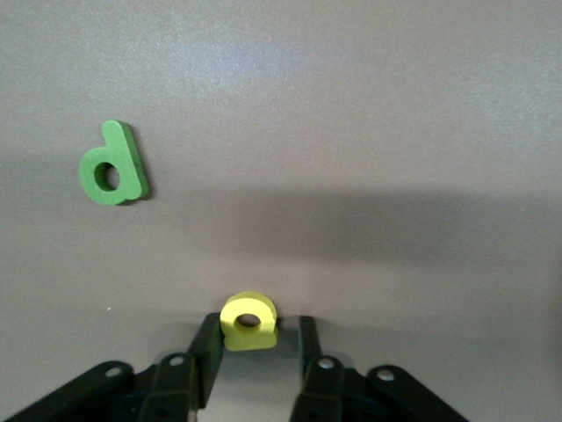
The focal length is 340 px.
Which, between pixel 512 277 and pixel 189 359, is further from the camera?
pixel 512 277

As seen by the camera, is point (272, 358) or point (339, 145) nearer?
point (339, 145)

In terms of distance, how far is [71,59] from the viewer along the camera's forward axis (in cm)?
13.6

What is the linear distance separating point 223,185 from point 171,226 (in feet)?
0.097

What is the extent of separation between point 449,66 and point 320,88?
51 mm

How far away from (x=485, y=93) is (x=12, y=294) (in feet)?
0.737

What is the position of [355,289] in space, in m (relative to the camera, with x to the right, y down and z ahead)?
(0.032, 0.034, 0.151)

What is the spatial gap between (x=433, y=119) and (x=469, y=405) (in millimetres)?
136

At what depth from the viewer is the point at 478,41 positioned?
13.0cm

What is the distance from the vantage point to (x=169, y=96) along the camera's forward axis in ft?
0.452

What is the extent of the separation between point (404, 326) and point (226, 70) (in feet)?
0.443

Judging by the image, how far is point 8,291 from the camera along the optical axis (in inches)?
6.19

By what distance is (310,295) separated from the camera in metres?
0.153

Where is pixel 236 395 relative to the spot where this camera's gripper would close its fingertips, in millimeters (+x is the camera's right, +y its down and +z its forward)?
(-12, 29, 0)

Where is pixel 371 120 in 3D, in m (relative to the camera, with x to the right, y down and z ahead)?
(0.035, -0.037, 0.137)

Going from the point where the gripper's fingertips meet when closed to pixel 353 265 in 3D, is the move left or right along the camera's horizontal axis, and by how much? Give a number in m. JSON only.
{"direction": "right", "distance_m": 0.042}

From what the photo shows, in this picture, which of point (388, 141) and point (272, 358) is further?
point (272, 358)

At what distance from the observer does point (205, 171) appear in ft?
0.470

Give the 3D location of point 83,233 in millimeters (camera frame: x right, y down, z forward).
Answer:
(-89, 9, 150)

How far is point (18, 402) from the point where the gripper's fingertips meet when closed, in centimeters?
12.6

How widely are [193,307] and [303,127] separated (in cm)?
9.4

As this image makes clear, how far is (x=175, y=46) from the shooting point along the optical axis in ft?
0.439

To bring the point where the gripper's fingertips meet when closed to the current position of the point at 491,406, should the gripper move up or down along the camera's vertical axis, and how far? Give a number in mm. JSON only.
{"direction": "down", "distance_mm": 33}

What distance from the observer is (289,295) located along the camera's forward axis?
153mm

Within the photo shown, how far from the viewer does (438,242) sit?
0.146 meters
